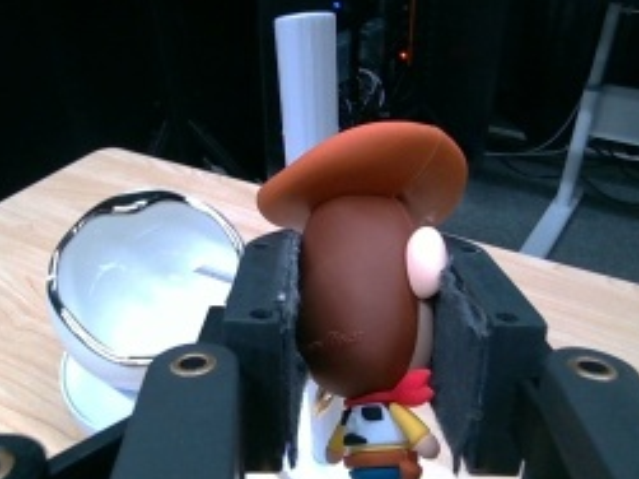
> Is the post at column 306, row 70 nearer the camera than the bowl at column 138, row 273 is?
yes
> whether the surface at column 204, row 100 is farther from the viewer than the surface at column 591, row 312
yes
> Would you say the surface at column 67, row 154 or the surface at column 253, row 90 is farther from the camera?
the surface at column 253, row 90
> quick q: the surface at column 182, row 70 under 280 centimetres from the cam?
yes
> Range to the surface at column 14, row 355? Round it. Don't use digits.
forty-three centimetres
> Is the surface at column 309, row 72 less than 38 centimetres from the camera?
yes
